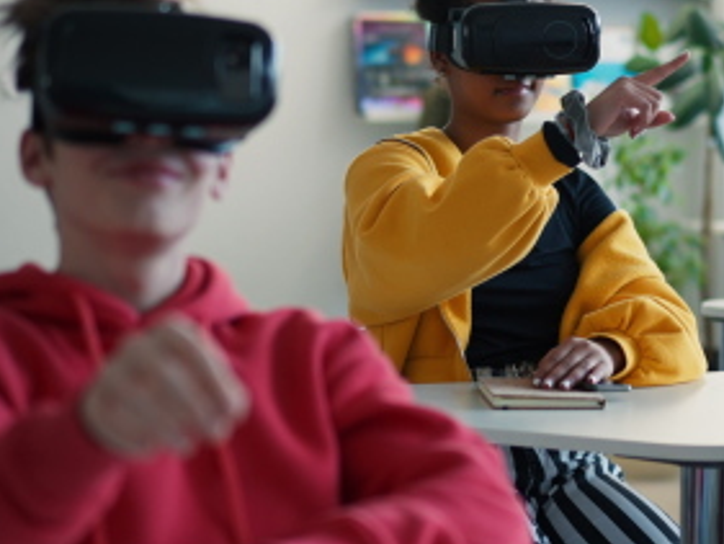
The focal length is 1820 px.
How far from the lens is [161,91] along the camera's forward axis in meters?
1.13

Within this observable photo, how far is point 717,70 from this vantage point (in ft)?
17.8

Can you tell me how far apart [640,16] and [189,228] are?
4798 mm

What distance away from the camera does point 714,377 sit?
2.47 meters

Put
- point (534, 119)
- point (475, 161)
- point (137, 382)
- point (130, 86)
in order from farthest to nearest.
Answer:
point (534, 119) → point (475, 161) → point (130, 86) → point (137, 382)

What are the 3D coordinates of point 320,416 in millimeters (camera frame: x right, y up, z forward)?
(-29, -101, 1276)

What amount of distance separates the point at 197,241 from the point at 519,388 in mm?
3408

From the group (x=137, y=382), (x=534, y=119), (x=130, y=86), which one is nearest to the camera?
(x=137, y=382)

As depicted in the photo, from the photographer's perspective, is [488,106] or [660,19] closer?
[488,106]

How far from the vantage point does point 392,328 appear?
240 cm

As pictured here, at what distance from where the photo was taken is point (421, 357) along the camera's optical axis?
95.0 inches

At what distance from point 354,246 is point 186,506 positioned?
1.19 m

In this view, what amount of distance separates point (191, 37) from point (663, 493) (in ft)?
13.3

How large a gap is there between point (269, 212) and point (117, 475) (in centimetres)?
453

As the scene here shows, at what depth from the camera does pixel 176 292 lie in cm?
126

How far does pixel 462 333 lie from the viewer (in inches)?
93.7

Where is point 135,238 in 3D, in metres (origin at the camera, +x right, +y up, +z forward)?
(-0.15, 0.02, 1.22)

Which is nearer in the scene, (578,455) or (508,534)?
(508,534)

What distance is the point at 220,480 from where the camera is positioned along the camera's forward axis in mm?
1224

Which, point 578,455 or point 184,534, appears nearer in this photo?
point 184,534

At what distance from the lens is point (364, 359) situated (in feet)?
4.32

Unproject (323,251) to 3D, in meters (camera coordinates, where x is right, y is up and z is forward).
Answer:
(-0.12, 0.06, 5.66)

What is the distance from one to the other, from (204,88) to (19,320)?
0.70 ft
